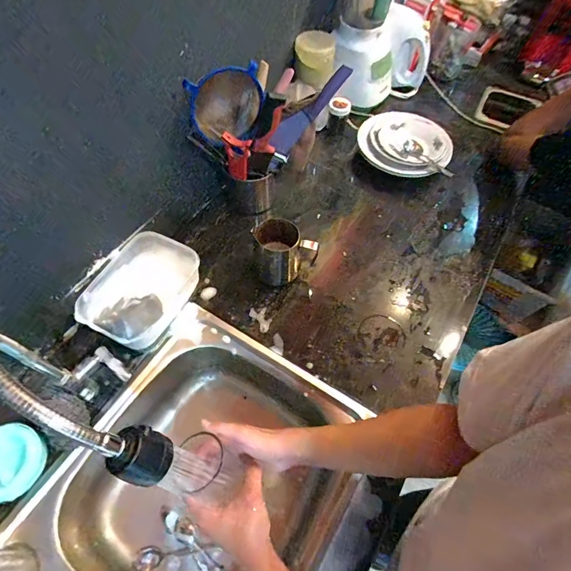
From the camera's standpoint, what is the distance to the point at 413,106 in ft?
3.46

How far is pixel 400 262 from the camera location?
2.534 feet

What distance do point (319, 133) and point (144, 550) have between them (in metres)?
0.96

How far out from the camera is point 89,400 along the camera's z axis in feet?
2.00

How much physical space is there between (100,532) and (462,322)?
70.9 cm

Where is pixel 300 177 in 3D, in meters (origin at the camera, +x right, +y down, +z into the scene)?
(0.031, -0.230, 0.790)

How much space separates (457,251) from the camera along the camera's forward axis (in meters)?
0.79

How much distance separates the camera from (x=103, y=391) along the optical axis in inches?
24.46

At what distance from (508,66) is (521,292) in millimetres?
747

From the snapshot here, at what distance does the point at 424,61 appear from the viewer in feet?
3.46

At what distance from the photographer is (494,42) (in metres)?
1.18

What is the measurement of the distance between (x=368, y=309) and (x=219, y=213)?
371 millimetres

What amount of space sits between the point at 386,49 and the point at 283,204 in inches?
23.35

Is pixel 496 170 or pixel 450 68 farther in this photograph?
pixel 450 68

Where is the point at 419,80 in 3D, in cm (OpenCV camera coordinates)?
(38.7, -59.3, 106.8)

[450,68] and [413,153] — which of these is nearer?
[413,153]

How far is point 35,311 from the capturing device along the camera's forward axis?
1.994ft

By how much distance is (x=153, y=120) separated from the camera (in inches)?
25.50

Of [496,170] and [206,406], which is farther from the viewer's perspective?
[496,170]

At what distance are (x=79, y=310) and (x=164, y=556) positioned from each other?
0.42 metres

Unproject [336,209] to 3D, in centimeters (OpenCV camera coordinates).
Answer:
(11.4, -16.8, 82.2)

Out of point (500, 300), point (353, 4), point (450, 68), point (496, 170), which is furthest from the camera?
point (500, 300)

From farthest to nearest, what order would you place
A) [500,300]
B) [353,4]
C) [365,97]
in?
1. [500,300]
2. [365,97]
3. [353,4]
